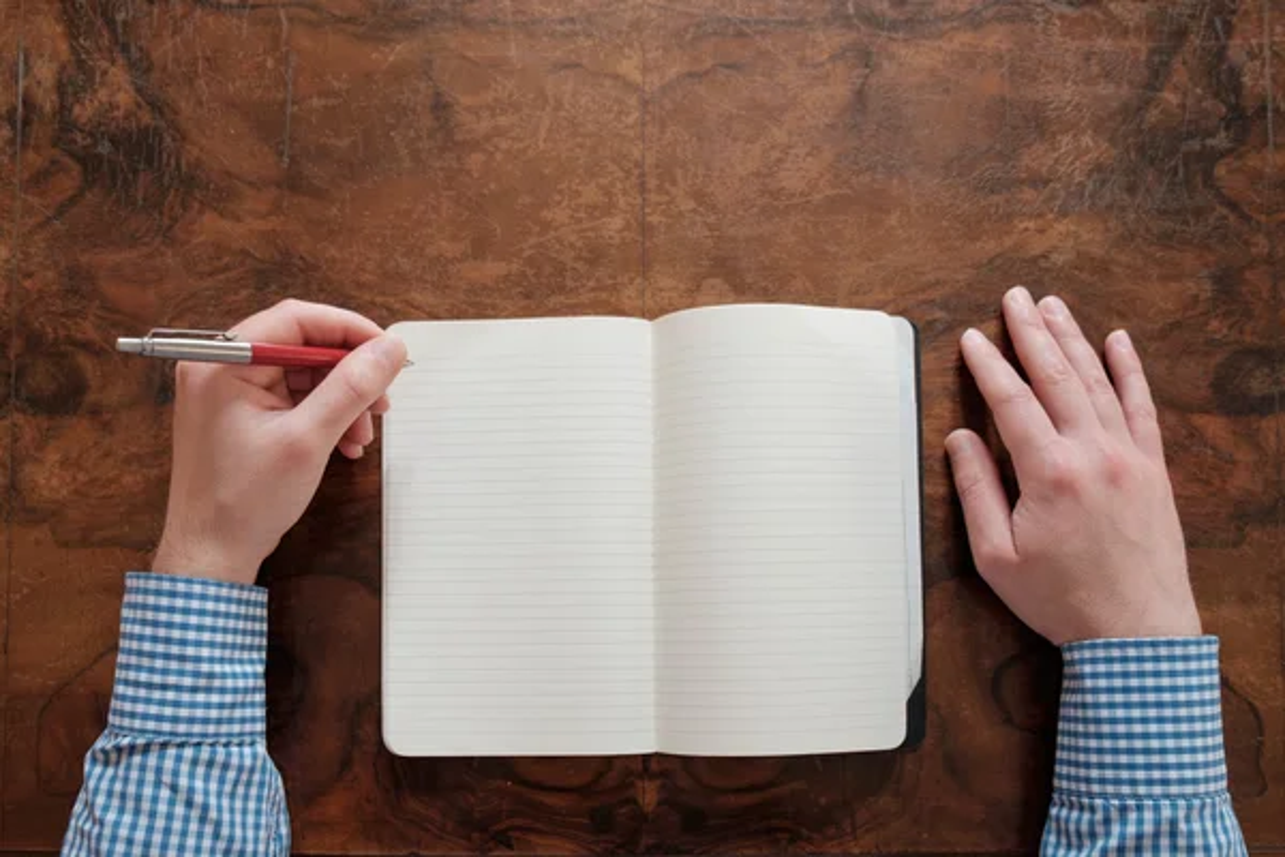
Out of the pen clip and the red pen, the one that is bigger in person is the red pen.
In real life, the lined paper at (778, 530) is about 208 mm long.
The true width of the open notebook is 252 mm.
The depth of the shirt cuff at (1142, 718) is 806 mm.
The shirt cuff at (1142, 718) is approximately 74 mm in width.
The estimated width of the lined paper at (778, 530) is 114 mm.
